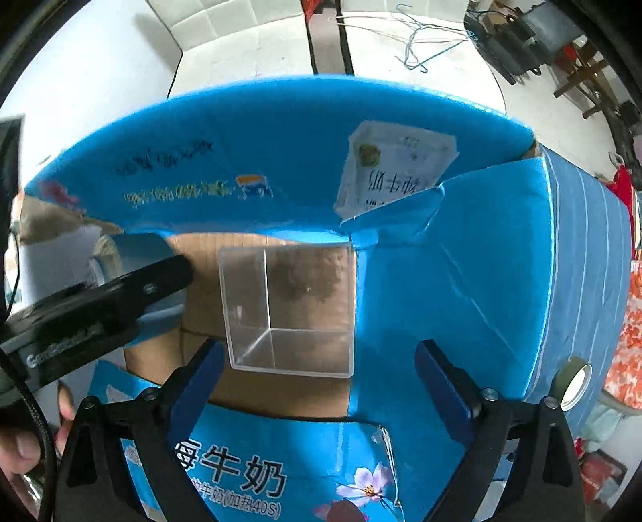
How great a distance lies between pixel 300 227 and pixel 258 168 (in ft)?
0.205

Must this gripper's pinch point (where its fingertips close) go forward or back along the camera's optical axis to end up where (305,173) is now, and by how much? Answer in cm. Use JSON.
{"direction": "back", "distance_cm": 2.3}

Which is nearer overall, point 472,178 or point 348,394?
point 472,178

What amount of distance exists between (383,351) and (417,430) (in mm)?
56

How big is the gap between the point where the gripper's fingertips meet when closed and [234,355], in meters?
0.055

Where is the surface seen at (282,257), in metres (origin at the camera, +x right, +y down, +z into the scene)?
(-0.027, -0.011, 0.176)

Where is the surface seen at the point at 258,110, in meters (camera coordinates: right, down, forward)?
(-0.021, -0.056, 0.071)

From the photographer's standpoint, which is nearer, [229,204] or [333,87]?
[333,87]

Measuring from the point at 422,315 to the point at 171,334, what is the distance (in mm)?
204

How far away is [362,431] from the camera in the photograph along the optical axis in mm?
161

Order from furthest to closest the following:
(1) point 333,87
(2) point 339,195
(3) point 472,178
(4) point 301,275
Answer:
1. (4) point 301,275
2. (2) point 339,195
3. (3) point 472,178
4. (1) point 333,87

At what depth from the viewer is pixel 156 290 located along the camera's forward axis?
0.094 m

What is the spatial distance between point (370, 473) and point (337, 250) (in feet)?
0.547

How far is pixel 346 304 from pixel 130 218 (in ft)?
0.602

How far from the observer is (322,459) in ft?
0.494

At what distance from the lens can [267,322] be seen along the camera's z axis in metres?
0.179

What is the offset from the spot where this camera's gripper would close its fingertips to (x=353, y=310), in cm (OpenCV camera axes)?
(2.2, -1.1, 4.5)

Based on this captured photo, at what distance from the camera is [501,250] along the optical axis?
0.252ft

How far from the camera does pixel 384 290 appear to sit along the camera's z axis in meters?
0.149

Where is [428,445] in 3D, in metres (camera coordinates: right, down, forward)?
(0.060, 0.094, 0.104)

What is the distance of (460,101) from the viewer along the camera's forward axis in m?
0.056

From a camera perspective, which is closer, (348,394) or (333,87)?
(333,87)

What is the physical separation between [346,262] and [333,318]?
0.041m

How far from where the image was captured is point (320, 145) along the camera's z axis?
88 millimetres

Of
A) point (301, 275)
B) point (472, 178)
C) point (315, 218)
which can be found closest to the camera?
point (472, 178)

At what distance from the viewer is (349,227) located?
0.155m

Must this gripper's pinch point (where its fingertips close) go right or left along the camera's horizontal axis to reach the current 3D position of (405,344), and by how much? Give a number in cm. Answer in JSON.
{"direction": "right", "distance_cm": 4.7}
